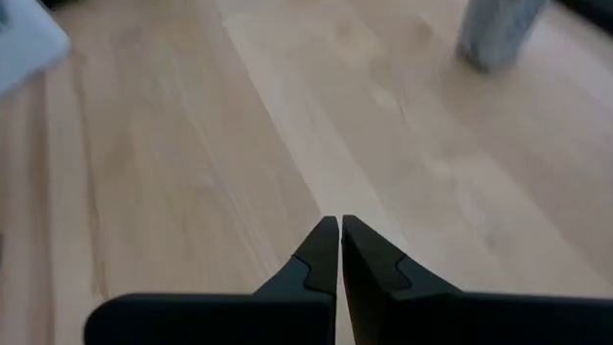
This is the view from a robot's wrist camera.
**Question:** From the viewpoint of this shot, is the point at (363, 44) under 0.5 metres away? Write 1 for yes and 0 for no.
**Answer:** 1

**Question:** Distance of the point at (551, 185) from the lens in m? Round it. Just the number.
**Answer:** 0.23

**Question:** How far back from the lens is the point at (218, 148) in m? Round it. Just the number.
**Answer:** 0.30

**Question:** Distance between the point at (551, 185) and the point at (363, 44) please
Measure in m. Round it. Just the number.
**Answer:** 0.21

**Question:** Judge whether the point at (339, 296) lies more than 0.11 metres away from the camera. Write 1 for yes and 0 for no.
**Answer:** 1

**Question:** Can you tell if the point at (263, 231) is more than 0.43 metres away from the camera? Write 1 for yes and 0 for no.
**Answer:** 0

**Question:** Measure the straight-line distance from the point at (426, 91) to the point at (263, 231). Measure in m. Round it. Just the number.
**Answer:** 0.19

